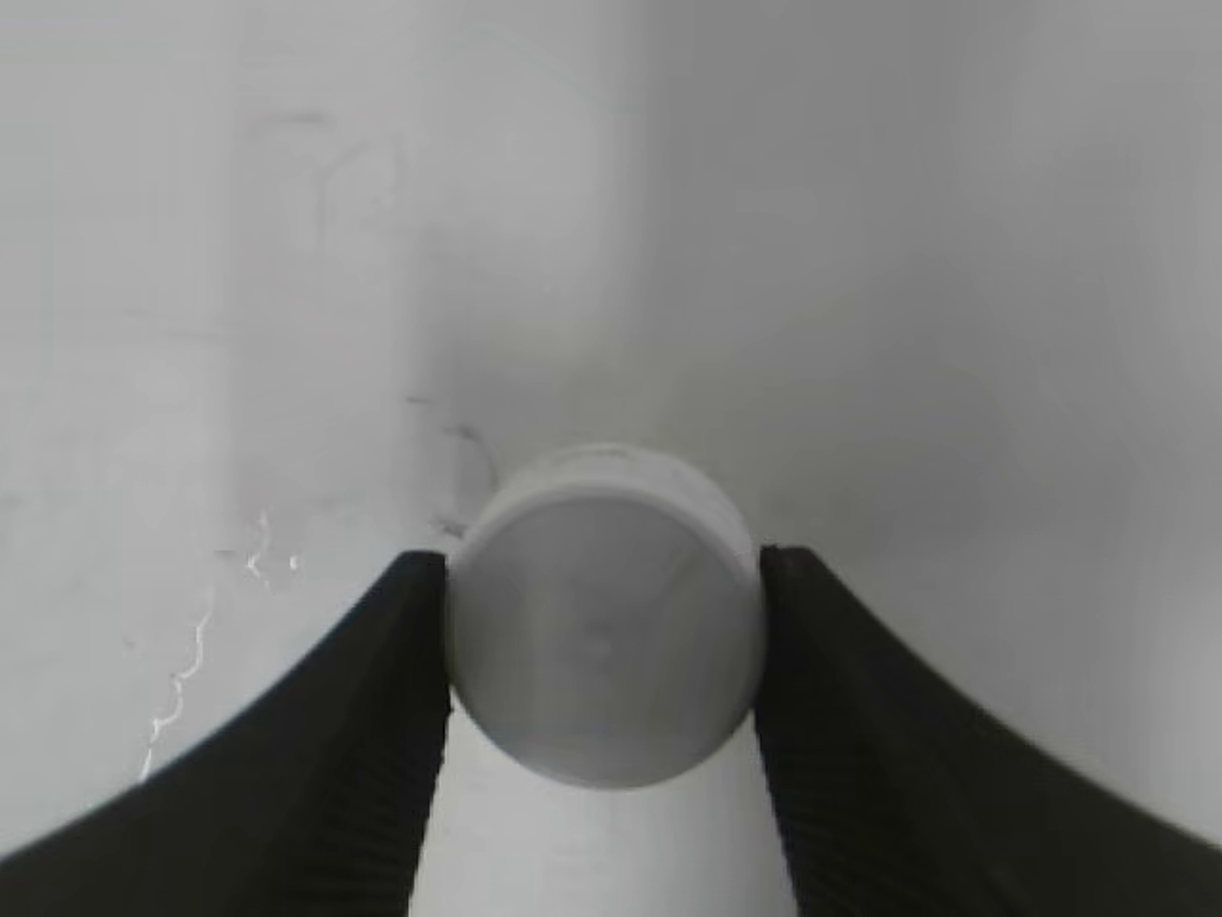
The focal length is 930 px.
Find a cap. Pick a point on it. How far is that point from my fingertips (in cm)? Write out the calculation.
Where the fingertips would meet: pixel (606, 620), depth ≈ 12.1 cm
Cap: pixel (606, 614), depth ≈ 10.6 cm
Ahead = object depth − fingertip depth = 10.6 − 12.1 = -1.5 cm
Right of the fingertips ≈ 0.0 cm
Down from the fingertips ≈ -0.4 cm
Total distance = √(ahead² + right² + down²) = √((-1.5)² + 0.0² + (-0.4)²) = 1.6 cm
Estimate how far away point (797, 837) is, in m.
0.103
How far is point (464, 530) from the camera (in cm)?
13.6
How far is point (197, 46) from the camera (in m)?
0.128
